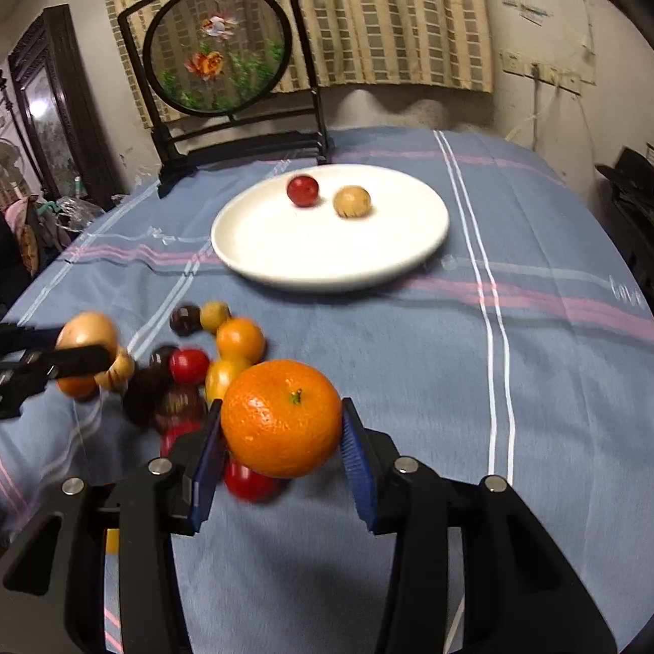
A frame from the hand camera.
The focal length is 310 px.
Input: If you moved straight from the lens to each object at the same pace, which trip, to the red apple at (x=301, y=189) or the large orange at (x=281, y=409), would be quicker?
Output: The large orange.
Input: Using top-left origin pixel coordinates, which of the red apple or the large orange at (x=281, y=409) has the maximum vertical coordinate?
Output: The large orange.
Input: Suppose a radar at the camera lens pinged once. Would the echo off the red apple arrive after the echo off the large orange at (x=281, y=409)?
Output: Yes.
